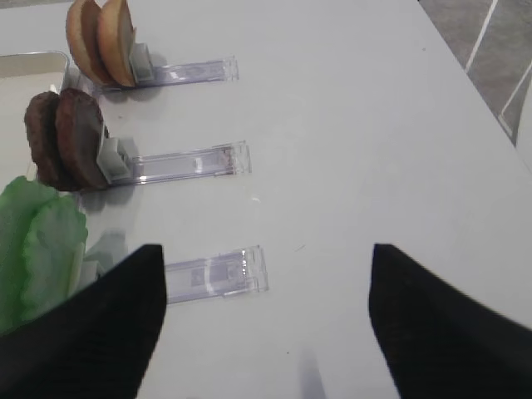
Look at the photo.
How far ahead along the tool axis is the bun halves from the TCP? 34 centimeters along the approach axis.
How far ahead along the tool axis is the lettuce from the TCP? 12 centimeters along the approach axis.
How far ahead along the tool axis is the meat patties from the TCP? 21 centimeters along the approach axis.
